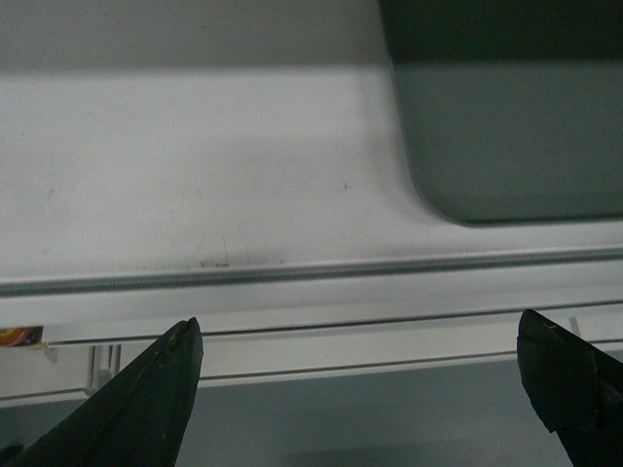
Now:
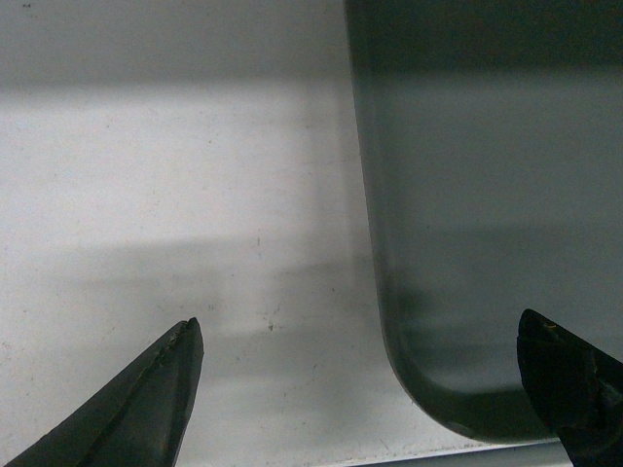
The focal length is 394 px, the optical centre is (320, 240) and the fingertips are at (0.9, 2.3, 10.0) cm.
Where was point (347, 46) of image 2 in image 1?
[384, 43]
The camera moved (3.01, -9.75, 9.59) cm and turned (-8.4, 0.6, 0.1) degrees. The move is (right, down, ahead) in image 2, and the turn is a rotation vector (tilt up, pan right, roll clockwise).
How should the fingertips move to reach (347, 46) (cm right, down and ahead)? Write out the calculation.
In image 1: (384, 43)
Lens distortion: small
With the camera's turn undone = (384, 43) rotated by (8.4, -0.6, -0.1) degrees = (385, -35)
Parallax in y = -35 - 46 = -81 px
Pixels from centre = -35 - 240 = -275 px
Depth = (focal length × move down - pixels from centre × move ahead) / parallax = (394 × (-9.75) - (-275) × 9.59) / (-81) = (-3841.5 - (-2637.25)) / (-81) = -1204.25 / (-81) = 14.9 cm
Right of the camera = (x - centre x) × depth / focal length = (347 - 320) × 14.9 / 394 = 1.0 cm
Down from the camera = (y - centre y) × depth / focal length = (46 - 240) × 14.9 / 394 = -7.3 cm
From the fingertips = (right, down, depth) - fingertips = (1.0, -7.3, 14.9) - (0.9, 2.3, 10.0) = (0.1, -9.6, 4.9) cm
Between the fingers? no
